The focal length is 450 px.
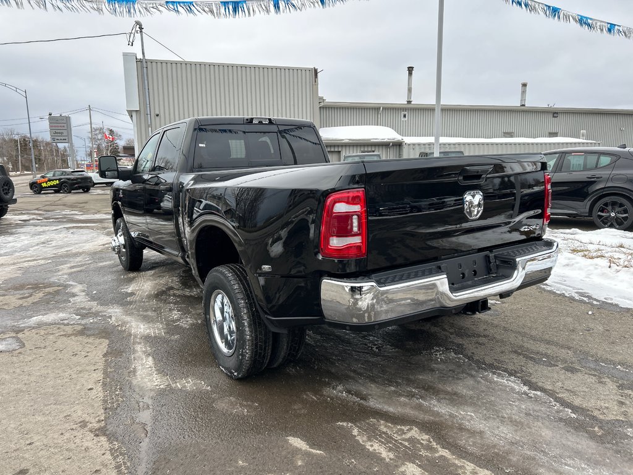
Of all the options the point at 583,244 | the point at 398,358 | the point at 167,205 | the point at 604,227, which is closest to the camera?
the point at 398,358

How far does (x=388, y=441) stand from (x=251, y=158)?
2.96 metres

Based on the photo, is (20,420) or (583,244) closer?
(20,420)

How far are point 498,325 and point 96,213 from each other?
14.2 metres

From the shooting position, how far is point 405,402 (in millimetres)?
2709

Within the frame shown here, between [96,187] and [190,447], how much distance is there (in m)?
35.5

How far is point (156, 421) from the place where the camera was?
2.59 m

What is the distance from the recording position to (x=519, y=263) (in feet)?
9.12

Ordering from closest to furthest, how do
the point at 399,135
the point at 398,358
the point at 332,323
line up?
the point at 332,323 → the point at 398,358 → the point at 399,135

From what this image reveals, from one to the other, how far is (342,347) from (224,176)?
1.61 m

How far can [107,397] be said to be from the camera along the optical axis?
2.87m

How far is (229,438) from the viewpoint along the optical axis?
2.42 m

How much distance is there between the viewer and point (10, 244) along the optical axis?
29.4 ft

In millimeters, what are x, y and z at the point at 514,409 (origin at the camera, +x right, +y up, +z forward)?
(1156, -1005, 2621)

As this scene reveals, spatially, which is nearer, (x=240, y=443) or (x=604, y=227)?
(x=240, y=443)

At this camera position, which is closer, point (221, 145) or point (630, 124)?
point (221, 145)

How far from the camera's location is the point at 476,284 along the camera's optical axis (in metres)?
2.63

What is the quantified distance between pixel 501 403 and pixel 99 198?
23.1 m

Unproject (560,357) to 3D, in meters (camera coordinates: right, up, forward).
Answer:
(1.80, -0.89, 3.32)

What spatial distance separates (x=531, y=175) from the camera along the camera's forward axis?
3064mm

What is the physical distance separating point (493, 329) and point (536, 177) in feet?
4.73

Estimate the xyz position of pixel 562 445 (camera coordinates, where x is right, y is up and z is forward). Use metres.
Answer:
(1.25, -1.06, 2.29)

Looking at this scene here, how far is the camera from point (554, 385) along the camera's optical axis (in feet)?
9.54
